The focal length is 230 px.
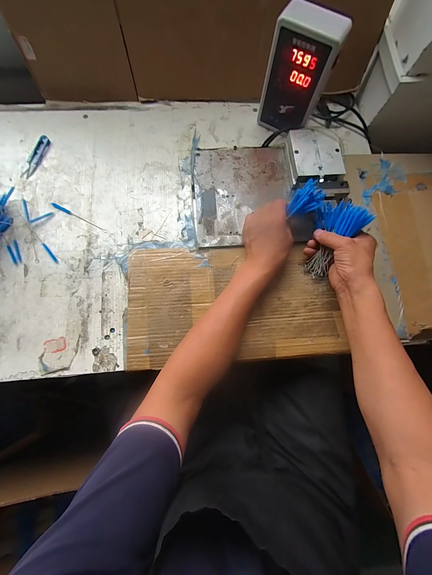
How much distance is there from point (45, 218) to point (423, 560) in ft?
2.256

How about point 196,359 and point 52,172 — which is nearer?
point 196,359

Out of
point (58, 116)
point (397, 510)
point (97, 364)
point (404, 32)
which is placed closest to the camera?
point (397, 510)

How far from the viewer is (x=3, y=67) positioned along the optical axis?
1.859 ft

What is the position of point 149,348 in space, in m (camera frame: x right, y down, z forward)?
(-0.117, 0.107, 0.397)

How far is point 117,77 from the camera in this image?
0.499 m

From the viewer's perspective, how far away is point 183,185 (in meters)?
0.485

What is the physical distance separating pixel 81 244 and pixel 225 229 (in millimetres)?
284

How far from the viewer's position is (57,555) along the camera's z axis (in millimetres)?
171

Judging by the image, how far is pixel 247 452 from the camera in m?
0.409

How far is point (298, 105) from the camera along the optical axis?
451mm

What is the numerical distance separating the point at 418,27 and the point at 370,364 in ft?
1.952

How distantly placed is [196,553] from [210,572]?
1.7 cm

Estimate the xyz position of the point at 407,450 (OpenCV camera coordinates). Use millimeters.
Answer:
(225, 191, 266)

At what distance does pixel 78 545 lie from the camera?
0.179 m

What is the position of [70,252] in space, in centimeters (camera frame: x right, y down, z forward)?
(-28.0, -6.8, 43.7)

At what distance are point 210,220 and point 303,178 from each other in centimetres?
19.7

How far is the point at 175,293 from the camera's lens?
423 millimetres

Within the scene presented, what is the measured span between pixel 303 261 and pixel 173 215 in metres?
0.275

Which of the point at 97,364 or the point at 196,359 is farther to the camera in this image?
the point at 97,364

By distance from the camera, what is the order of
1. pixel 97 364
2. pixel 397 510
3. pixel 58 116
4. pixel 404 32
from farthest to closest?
pixel 58 116, pixel 404 32, pixel 97 364, pixel 397 510

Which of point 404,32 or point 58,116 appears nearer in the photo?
point 404,32

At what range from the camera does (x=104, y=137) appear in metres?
0.512
